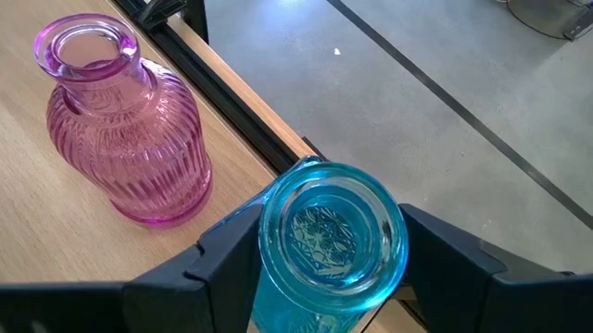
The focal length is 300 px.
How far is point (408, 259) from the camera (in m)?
0.089
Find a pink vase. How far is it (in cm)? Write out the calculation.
Pixel: (120, 129)
Edge pixels: (73, 166), (170, 71)
Size in pixels = √((170 − 73)² + (166 − 71)²) = 136 px
Physical size ≈ 5.8 cm
Distance = focal length × physical size ÷ size in pixels = 300 × 5.8 ÷ 136 = 12.8 cm
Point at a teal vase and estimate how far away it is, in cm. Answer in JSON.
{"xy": [331, 235], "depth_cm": 9.2}
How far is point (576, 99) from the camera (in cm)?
188.9
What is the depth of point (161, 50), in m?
0.275
